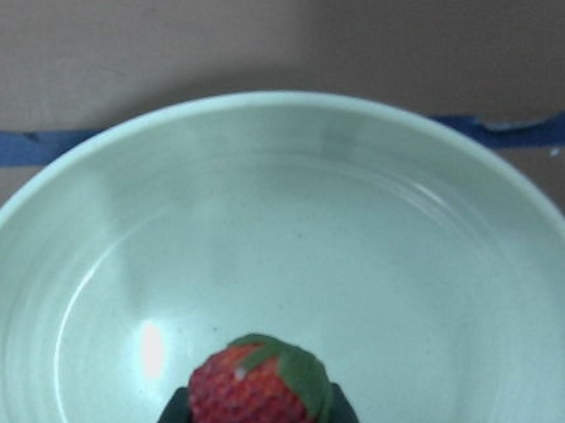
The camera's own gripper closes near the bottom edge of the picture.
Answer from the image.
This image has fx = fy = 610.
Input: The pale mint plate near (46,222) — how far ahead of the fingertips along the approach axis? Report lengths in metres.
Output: about 0.015m
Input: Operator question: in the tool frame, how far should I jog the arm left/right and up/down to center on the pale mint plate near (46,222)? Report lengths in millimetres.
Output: 57mm to the left, 50mm up
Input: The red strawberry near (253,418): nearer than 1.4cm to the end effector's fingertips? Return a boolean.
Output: false
